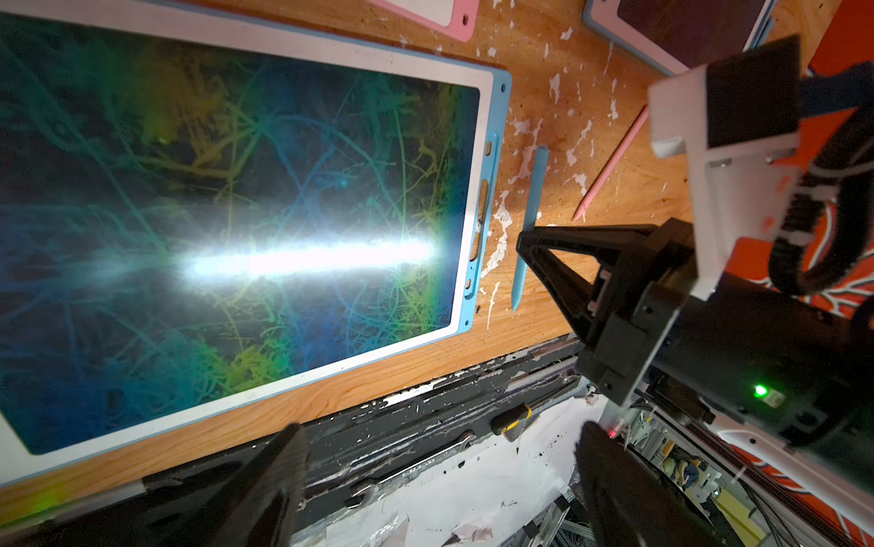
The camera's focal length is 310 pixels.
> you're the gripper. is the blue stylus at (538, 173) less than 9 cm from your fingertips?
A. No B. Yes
A
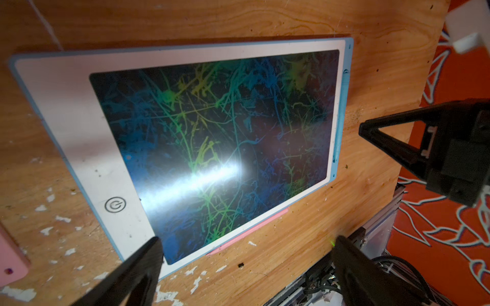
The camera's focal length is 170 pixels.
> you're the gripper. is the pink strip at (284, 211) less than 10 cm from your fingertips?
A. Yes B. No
B
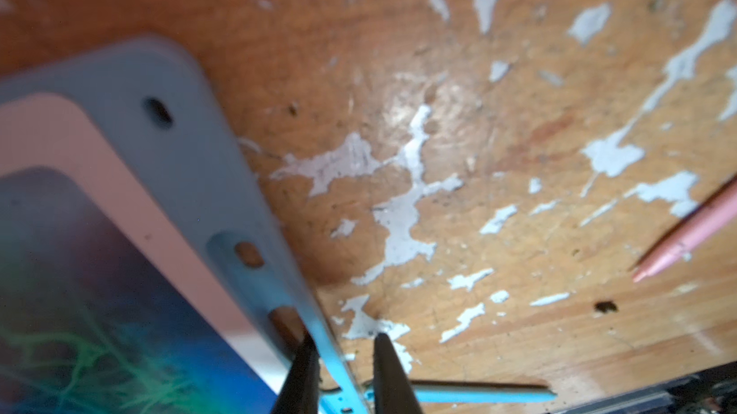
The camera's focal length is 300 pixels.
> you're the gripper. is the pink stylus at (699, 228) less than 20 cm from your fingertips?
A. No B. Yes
B
